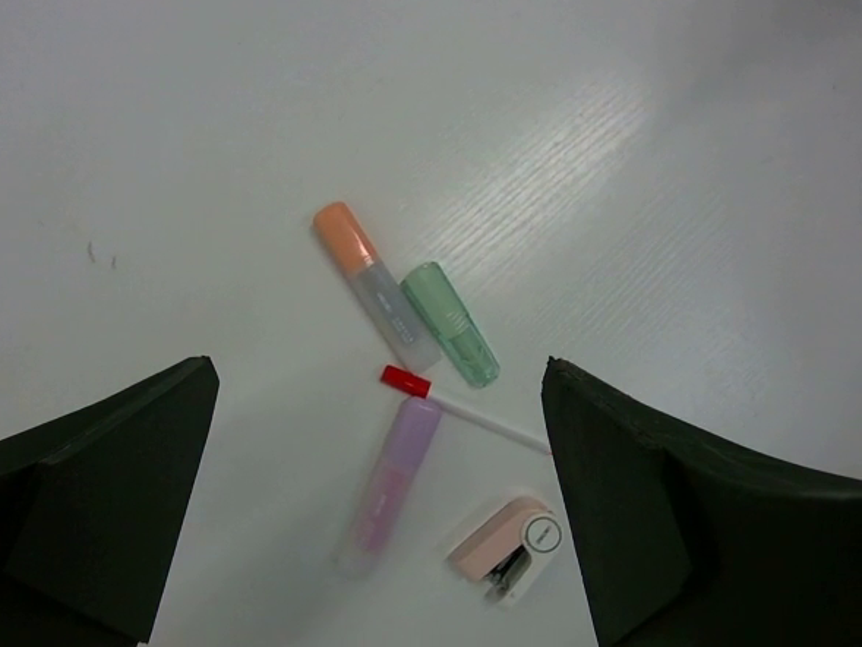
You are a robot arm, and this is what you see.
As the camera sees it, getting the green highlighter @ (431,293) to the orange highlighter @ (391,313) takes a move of 0.024 m left, 0.013 m down and 0.001 m forward.
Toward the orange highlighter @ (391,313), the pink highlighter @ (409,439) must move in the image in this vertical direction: up.
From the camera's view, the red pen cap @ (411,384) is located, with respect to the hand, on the right.
